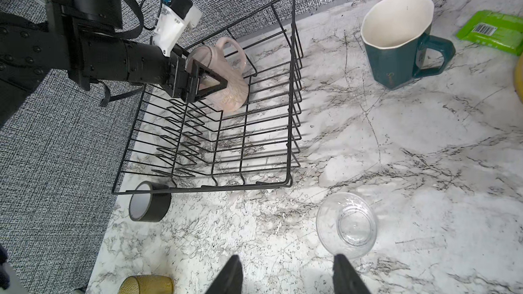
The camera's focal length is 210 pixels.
If a cover slid in from the right edge of the image, would the green packet at x=502, y=31 be hidden before or after the dark teal mug?
before
If the green packet at x=502, y=31 were pulled directly toward the dark teal mug, would it move to the right or left in the image?
left
